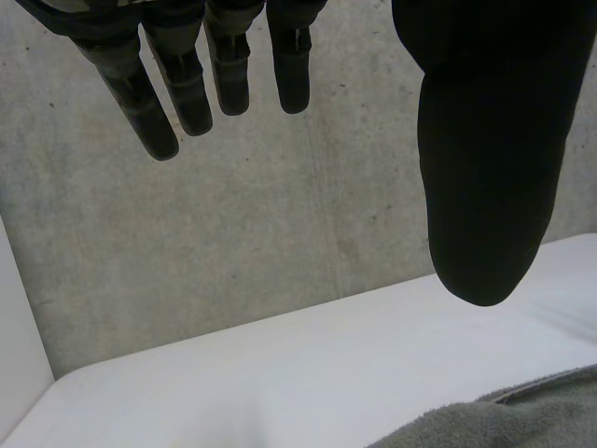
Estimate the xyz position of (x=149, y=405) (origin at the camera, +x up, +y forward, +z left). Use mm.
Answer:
(-247, 502, 207)

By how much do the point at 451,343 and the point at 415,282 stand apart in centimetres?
27.2

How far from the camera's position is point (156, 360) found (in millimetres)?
644

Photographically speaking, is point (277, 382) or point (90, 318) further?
point (90, 318)

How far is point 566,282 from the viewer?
63.5cm

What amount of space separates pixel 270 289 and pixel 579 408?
51.6 cm

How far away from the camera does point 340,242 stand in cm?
75.8

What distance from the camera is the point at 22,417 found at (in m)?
0.543

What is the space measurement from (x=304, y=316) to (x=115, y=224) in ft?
1.288

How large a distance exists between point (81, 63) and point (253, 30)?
304 millimetres

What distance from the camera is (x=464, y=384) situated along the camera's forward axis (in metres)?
0.423

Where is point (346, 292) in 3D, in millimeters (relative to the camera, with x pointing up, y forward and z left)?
(-138, 774, -100)

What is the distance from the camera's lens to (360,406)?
0.420 metres

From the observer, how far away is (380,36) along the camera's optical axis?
72.2 cm

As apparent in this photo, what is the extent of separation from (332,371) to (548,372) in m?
0.257

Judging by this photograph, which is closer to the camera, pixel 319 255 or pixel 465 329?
pixel 465 329

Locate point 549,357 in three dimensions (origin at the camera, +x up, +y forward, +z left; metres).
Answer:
(-0.158, 0.440, -0.304)

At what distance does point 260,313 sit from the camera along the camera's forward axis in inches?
29.17

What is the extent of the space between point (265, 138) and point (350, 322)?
37.6 cm

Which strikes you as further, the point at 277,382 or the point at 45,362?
the point at 45,362

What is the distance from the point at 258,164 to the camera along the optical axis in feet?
2.312
